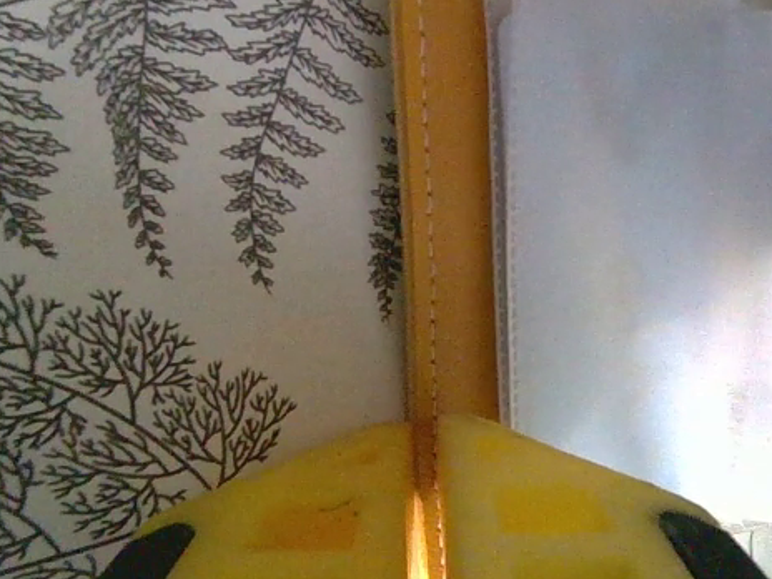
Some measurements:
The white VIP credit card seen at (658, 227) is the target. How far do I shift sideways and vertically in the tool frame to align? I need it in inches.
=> Move 1.4 inches right and 1.0 inches up.
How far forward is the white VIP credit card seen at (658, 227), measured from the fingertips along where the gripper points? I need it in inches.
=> About 0.7 inches along the axis.
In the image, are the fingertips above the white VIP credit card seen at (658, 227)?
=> No.
